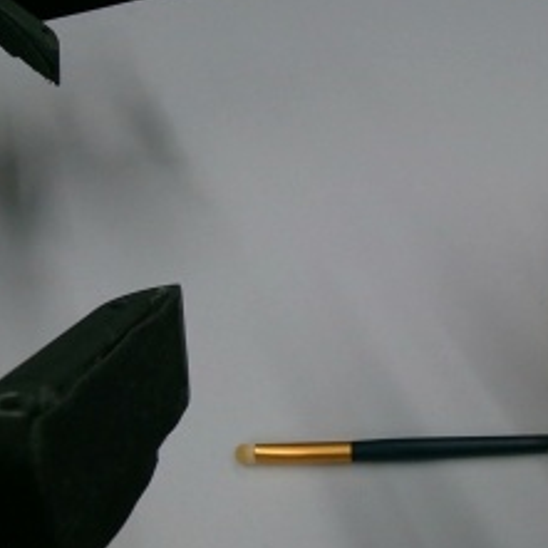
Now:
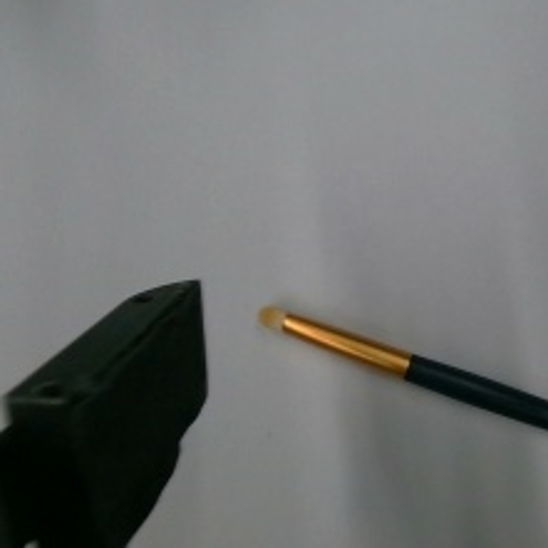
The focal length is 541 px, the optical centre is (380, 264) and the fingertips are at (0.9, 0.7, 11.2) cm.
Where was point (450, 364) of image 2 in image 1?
[380, 439]
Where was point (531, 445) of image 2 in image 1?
[458, 472]
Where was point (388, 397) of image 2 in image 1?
[341, 480]
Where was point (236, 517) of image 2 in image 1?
out of view
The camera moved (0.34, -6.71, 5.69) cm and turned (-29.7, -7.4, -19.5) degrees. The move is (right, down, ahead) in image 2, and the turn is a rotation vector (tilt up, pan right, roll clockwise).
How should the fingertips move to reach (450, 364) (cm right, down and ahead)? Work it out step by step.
In image 1: (380, 439)
Lens distortion: small
Without the rotation = (380, 439) rotated by (29.7, 7.4, 19.5) degrees = (440, 159)
Disparity in y = 159 - 364 = -205 px
Pixels from centre = 159 - 264 = -105 px
Depth = (focal length * move down - pixels from centre * move ahead) / disparity = (541 * (-6.71) - (-105) * 5.69) / (-205) = (-3630.11 - (-597.45)) / (-205) = -3032.66 / (-205) = 14.8 cm
Right of the camera = (x - centre x) * depth / focal length = (450 - 380) * 14.8 / 541 = 1.9 cm
Down from the camera = (y - centre y) * depth / focal length = (364 - 264) * 14.8 / 541 = 2.7 cm
From the fingertips = (right, down, depth) - fingertips = (1.9, 2.7, 14.8) - (0.9, 0.7, 11.2) = (1.0, 2.0, 3.6) cm
Between the fingers? no
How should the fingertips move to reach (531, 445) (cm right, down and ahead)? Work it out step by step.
In image 1: (458, 472)
Lens distortion: small
Without the rotation = (458, 472) rotated by (29.7, 7.4, 19.5) degrees = (499, 213)
Disparity in y = 213 - 445 = -232 px
Pixels from centre = 213 - 264 = -51 px
Depth = (focal length * move down - pixels from centre * move ahead) / disparity = (541 * (-6.71) - (-51) * 5.69) / (-232) = (-3630.11 - (-290.19)) / (-232) = -3339.92 / (-232) = 14.4 cm
Right of the camera = (x - centre x) * depth / focal length = (531 - 380) * 14.4 / 541 = 4.0 cm
Down from the camera = (y - centre y) * depth / focal length = (445 - 264) * 14.4 / 541 = 4.8 cm
From the fingertips = (right, down, depth) - fingertips = (4.0, 4.8, 14.4) - (0.9, 0.7, 11.2) = (3.1, 4.1, 3.2) cm
Between the fingers? no
